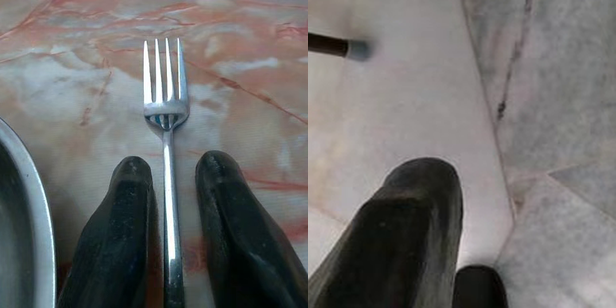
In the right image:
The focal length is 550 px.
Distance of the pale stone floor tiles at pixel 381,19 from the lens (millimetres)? about 709 millimetres
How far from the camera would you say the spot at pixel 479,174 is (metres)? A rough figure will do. about 0.67 metres
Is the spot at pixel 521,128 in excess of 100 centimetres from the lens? no
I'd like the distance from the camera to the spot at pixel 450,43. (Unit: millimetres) about 696 millimetres
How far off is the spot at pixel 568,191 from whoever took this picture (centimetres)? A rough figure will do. about 66 centimetres
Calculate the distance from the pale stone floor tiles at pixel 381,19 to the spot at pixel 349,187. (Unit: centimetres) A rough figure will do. about 22 centimetres
